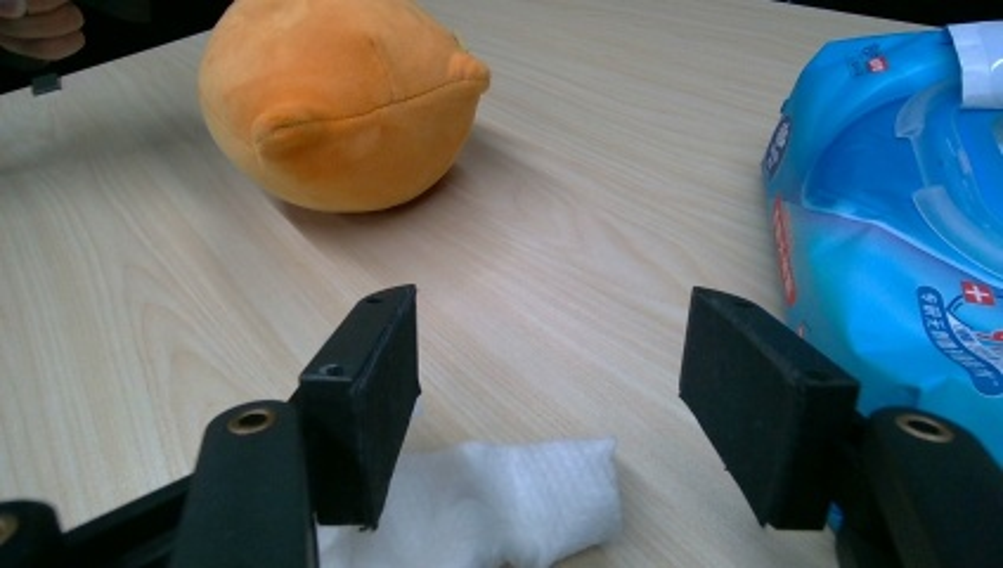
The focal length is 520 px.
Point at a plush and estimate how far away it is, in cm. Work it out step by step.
Pixel: (344, 86)
Opposite edges: (202, 106), (476, 106)
Span in pixels = 476 − 202 = 274 px
True span ≈ 12.2 cm
Depth = focal length × true span ÷ span in pixels = 520 × 12.2 ÷ 274 = 23.2 cm
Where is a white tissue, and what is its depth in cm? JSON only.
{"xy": [493, 505], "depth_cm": 15.2}
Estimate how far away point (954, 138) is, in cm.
16.5
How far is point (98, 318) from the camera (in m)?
0.239
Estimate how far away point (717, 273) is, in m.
0.223
